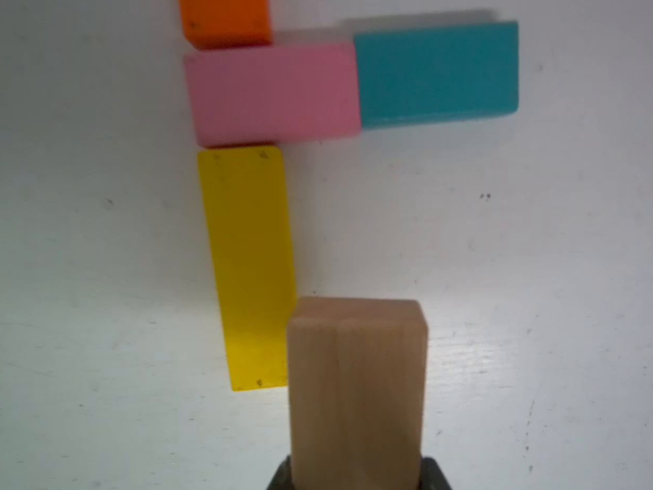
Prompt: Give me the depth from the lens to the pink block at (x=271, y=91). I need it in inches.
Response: 4.9 in

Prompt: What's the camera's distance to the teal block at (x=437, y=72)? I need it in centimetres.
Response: 12.5 cm

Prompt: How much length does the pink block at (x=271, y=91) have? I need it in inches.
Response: 2.3 in

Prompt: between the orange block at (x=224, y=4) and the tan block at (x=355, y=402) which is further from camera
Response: The orange block

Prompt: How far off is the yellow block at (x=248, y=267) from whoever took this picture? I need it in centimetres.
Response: 13.6 cm

